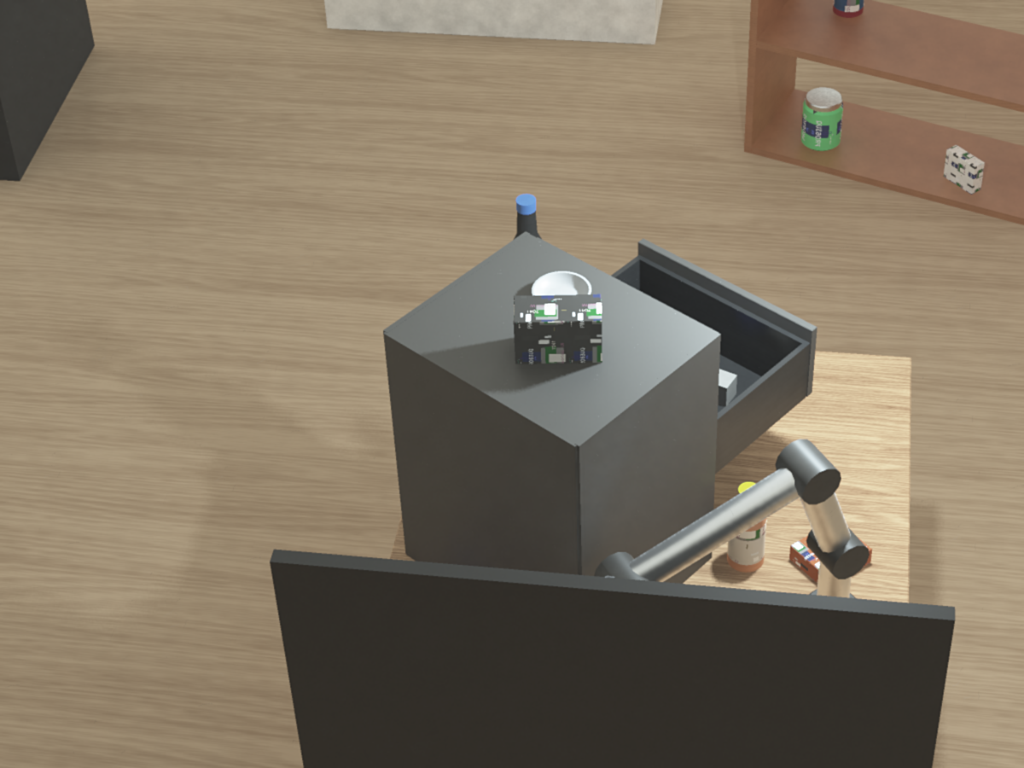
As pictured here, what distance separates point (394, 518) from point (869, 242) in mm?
1286

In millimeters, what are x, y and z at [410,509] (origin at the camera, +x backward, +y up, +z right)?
(-2927, -177, -143)

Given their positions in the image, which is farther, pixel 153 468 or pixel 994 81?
pixel 994 81

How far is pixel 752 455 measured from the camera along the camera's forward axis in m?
3.138

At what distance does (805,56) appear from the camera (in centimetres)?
453.6

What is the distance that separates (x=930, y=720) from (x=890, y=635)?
0.488 ft

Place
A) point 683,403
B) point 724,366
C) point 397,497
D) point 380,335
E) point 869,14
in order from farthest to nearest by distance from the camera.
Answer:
1. point 869,14
2. point 380,335
3. point 397,497
4. point 724,366
5. point 683,403

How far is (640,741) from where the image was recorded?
2457 millimetres

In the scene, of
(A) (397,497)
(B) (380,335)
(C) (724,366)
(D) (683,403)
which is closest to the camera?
(D) (683,403)

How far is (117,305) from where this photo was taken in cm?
443.8

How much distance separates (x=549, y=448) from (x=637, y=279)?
59.7cm

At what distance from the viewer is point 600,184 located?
4703 mm

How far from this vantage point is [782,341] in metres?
2.973

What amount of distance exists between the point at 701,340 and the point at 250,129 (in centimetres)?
245.0

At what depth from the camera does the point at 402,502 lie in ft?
9.626

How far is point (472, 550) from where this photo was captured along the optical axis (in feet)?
9.406

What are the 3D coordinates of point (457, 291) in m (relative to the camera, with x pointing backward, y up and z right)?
(-2.790, 0.125, -0.073)

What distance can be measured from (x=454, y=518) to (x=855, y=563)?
548 mm

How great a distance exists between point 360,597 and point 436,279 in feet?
7.075

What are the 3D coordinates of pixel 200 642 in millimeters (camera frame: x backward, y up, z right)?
(-3711, -462, -559)

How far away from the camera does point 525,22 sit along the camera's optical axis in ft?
16.869

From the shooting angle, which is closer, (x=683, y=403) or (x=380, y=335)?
(x=683, y=403)
